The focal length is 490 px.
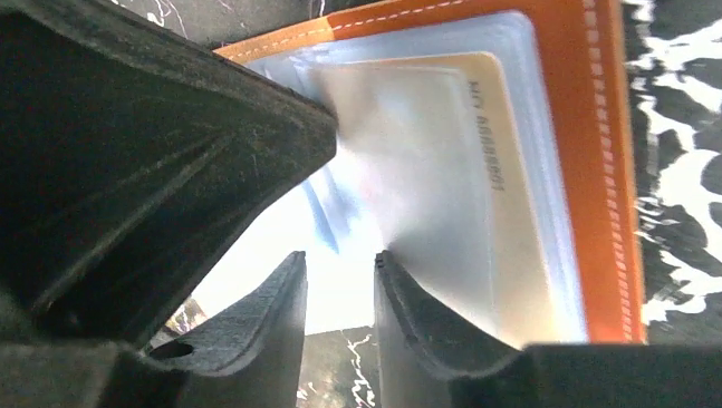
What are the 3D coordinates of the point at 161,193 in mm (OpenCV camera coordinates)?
(-36, -2, 85)

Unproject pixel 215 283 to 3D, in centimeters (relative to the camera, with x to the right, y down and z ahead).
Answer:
(-6.8, 3.7, 22.4)

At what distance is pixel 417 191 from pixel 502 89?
38 millimetres

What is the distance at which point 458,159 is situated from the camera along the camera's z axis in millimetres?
105

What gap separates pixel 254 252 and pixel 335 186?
6.4 cm

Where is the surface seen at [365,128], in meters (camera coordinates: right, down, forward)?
(0.001, -0.018, 0.118)

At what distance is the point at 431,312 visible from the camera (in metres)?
0.10

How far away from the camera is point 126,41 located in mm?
65

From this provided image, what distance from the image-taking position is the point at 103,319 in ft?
0.28

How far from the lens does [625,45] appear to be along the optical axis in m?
0.09

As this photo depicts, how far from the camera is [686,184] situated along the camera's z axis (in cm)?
9.6

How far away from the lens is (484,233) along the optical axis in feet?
0.37

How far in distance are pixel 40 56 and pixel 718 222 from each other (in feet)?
0.40

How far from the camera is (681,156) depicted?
94mm

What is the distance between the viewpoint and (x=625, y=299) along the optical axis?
0.372 feet

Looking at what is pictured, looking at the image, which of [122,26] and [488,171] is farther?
[488,171]

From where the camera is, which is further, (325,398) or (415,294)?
(325,398)

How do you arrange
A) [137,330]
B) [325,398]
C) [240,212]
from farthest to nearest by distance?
[325,398]
[240,212]
[137,330]

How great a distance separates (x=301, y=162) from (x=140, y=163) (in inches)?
1.70

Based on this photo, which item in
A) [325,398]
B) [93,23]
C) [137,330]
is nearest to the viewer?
[93,23]

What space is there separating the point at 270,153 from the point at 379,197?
0.114 feet

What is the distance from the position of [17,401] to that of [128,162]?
5.7 cm
